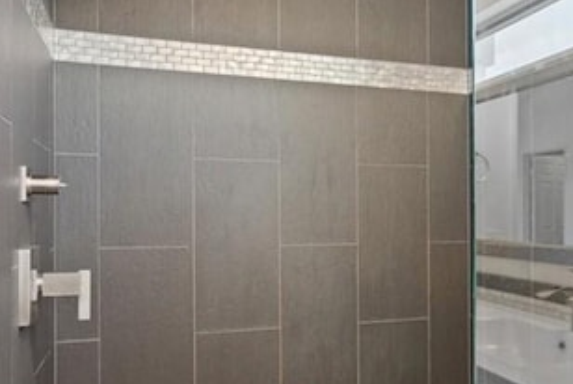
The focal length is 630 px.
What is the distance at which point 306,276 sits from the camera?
235cm

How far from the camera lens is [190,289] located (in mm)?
2230

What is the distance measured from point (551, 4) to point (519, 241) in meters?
0.52

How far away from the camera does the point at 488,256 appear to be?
1283 millimetres

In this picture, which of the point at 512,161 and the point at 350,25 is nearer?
the point at 512,161

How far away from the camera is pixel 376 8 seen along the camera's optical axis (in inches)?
95.4

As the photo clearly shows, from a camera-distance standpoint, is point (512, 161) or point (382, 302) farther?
point (382, 302)

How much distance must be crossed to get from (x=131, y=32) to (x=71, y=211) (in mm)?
621

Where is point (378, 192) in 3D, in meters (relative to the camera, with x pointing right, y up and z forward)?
(0.36, 0.00, 2.42)

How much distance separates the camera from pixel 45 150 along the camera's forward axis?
6.43 feet

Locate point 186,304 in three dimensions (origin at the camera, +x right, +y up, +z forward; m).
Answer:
(-0.33, -0.38, 2.23)

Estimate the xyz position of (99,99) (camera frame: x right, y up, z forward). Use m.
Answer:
(-0.61, 0.31, 2.15)

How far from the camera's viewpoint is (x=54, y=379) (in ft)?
7.02

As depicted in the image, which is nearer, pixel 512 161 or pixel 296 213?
pixel 512 161

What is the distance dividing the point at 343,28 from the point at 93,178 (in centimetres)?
104

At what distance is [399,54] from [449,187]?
57cm

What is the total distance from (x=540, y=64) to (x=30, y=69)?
123cm

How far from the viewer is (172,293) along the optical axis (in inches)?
87.2

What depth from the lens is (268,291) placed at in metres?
2.31

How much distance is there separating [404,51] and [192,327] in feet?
4.27

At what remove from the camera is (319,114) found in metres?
2.35
